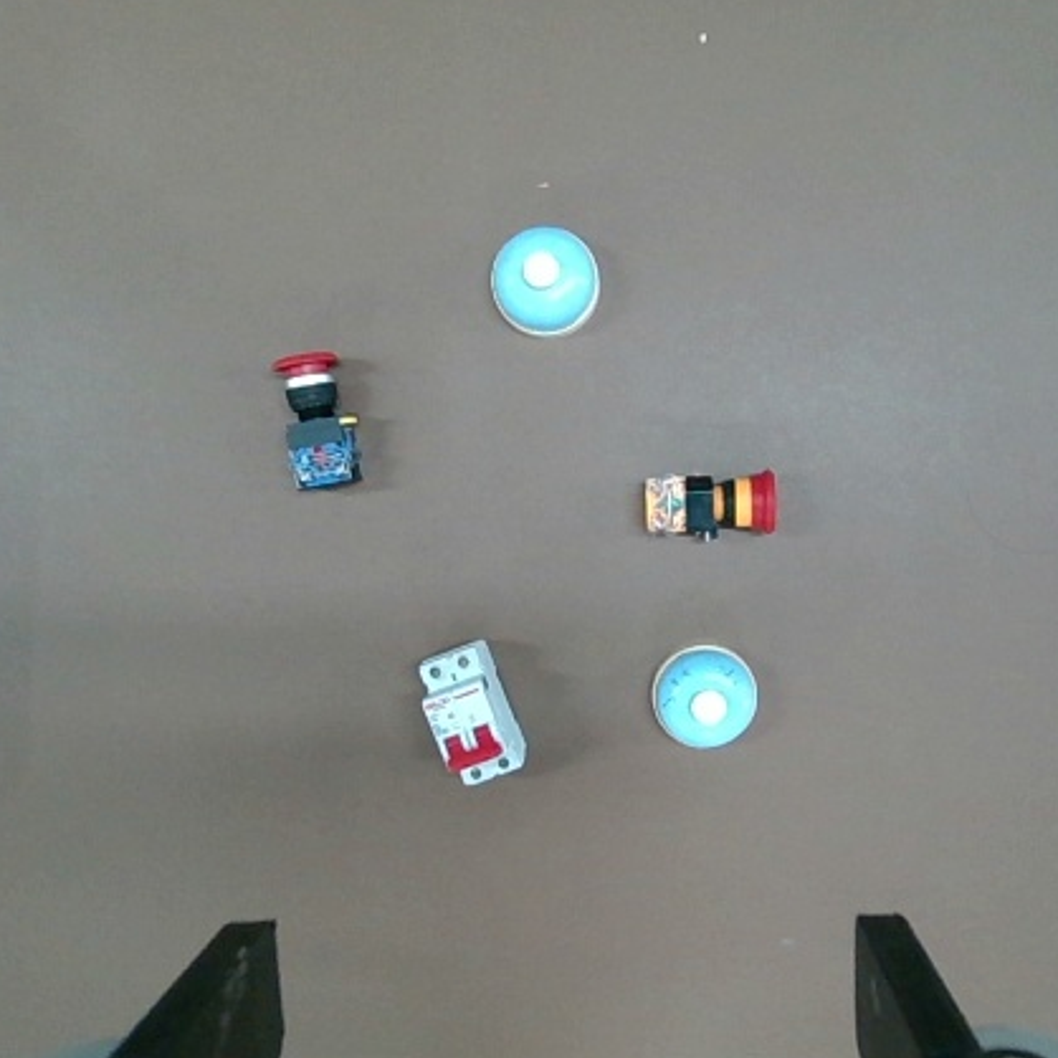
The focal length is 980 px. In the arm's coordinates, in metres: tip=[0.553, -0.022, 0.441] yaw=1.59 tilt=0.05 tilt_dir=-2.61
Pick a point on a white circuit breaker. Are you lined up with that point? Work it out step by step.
White circuit breaker: at (477, 732)
Where the gripper would land: (626, 625)
Gap right in the image ≈ -0.083 m
Gap up in the image ≈ -0.051 m
Image right, in the arm's axes = (cos(yaw), sin(yaw)) = (cos(1.59), sin(1.59)) = (-0.019, 1.000)
Image up, in the arm's axes = (-sin(yaw), cos(yaw)) = (-1.000, -0.019)
Move = gap right × image right + gap up × image up = -0.083 × (-0.019, 1.000) + (-0.051) × (-1.000, -0.019) = (0.053, -0.082) m
Goal = tip + move = (0.553, -0.022) + (0.053, -0.082) = (0.606, -0.104) m
Length of the move = √(0.053² + (-0.082)²) = 0.098 m
Lined up (within 0.02 m)? 0.098 ≥ 0.02, so no
